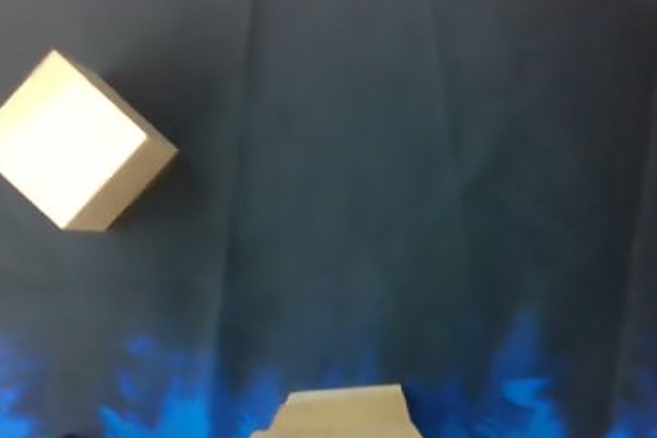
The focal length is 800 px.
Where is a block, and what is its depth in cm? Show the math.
Position in the image: (66, 139)
Endpoints: (14, 93), (132, 201)
Size in the image = sqrt((132 - 14)^2 + (201 - 93)^2) = 160 px
True size: about 7.9 cm
Distance from the camera = focal length * true size / size in the image = 800 * 7.9 / 160 = 39.5 cm
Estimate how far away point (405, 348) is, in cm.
43.6
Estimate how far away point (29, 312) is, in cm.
44.1
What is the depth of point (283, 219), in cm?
43.5
